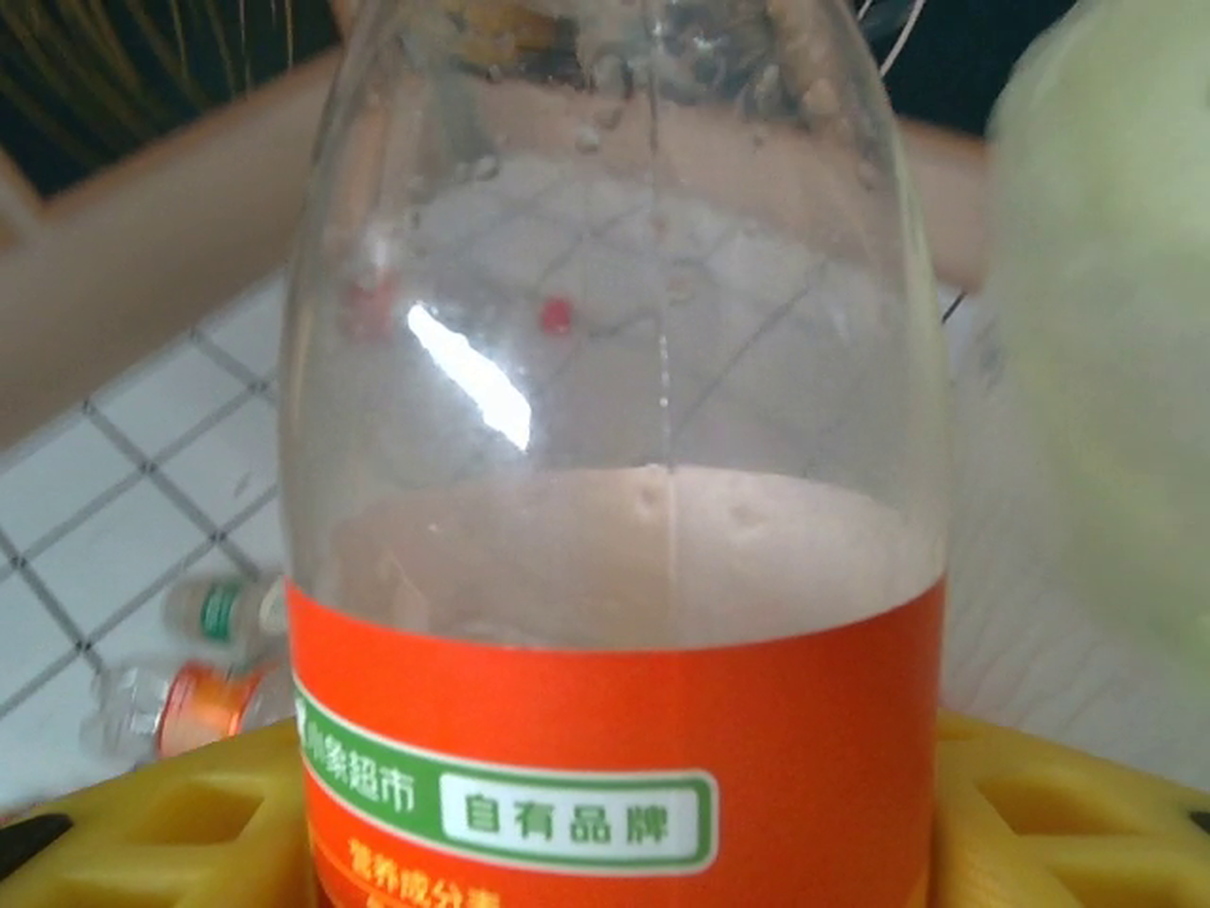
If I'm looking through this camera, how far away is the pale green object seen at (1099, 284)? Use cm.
16.0
